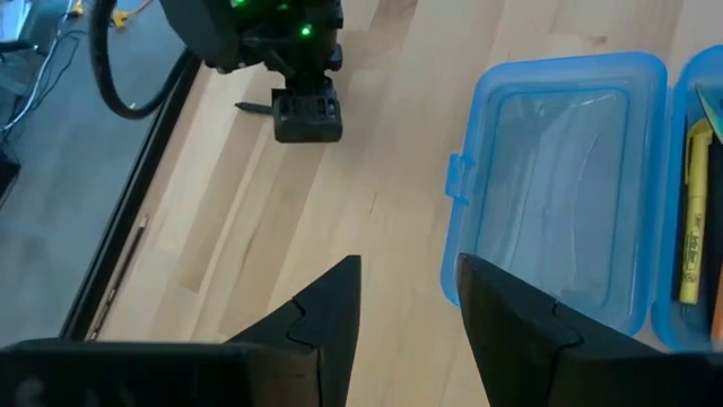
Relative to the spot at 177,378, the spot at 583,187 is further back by 10.3in.
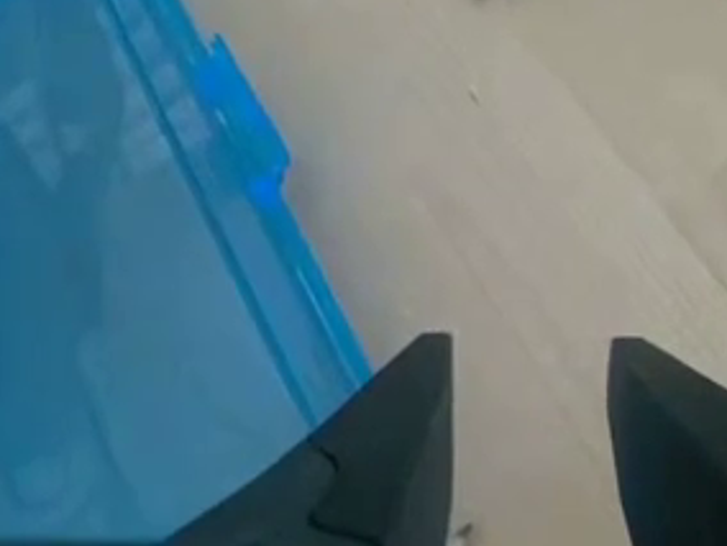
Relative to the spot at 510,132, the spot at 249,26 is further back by 1.3in.
